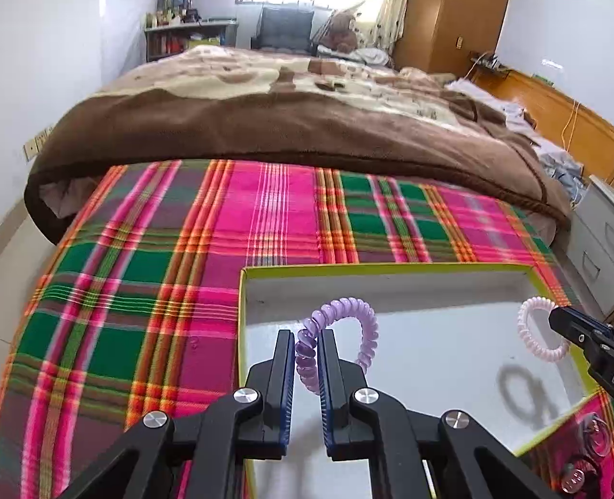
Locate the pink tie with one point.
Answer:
(534, 334)

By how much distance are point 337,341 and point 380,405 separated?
119 millimetres

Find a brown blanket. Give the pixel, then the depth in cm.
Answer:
(287, 119), 63.0 cm

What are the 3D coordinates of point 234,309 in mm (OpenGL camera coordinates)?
(-51, -42, -198)

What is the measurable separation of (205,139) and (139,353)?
51.0 centimetres

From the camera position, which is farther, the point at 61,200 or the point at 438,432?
the point at 61,200

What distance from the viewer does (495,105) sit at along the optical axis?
128.8cm

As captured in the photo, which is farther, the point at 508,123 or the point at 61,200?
the point at 508,123

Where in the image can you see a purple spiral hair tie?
(366, 323)

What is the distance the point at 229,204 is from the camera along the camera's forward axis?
28.2 centimetres

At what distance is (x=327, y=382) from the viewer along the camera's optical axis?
87 mm

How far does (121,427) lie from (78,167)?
64.9cm

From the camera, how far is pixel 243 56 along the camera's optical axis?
120.6 centimetres

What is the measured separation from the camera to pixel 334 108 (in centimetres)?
73.2

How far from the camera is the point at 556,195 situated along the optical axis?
0.720 meters

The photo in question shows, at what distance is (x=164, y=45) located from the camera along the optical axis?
1.834 metres

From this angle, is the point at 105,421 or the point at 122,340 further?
the point at 122,340

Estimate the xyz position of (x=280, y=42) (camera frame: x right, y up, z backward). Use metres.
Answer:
(-0.227, 1.760, -2.043)

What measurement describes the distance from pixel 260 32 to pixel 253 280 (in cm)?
271.1

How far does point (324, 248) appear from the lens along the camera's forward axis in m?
0.256
